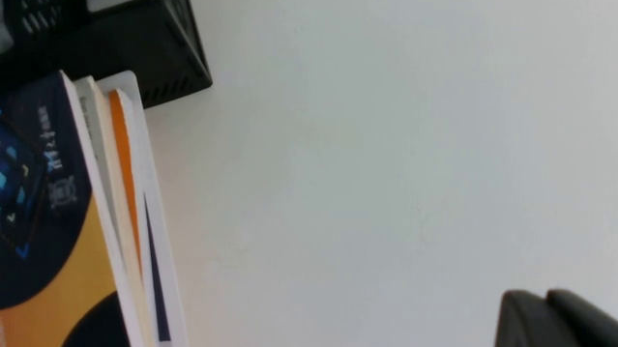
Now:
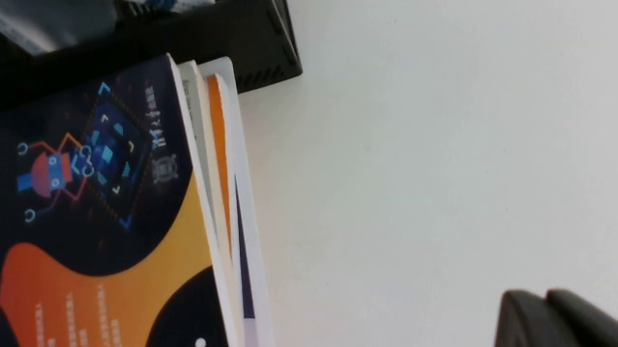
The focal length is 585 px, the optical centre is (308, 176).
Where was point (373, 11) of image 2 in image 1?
[280, 19]
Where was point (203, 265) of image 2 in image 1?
[107, 291]
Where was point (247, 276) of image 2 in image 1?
[160, 297]
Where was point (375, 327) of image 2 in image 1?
[297, 336]
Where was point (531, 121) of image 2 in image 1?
[436, 121]
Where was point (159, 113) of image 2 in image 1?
[53, 134]
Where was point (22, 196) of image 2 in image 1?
out of view
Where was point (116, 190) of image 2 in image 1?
[11, 218]
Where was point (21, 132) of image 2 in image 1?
out of view
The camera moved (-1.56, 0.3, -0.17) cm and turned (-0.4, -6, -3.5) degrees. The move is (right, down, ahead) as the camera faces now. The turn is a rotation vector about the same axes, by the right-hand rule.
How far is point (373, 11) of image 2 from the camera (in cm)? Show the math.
In image 1: (280, 19)
Lens distortion: small
Corrected for the turn = (280, 19) rotated by (0.4, 6, 3.5) degrees = (351, 15)
Shift in x = 351 - 373 = -22 px
Pixels from centre = 351 - 308 = 43 px
Depth = (focal length · move right - pixels from centre · move ahead) / shift = (585 · (-1.56) - 43 · (-0.17)) / (-22) = (-912.6 - (-7.31)) / (-22) = -905.29 / (-22) = 41.1 cm
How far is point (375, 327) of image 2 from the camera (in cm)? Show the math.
In image 1: (297, 336)
Lens distortion: small
Corrected for the turn = (297, 336) rotated by (0.4, 6, 3.5) degrees = (349, 333)
Shift in x = 349 - 375 = -26 px
Pixels from centre = 349 - 308 = 41 px
Depth = (focal length · move right - pixels from centre · move ahead) / shift = (585 · (-1.56) - 41 · (-0.17)) / (-26) = (-912.6 - (-6.97)) / (-26) = -905.63 / (-26) = 34.8 cm
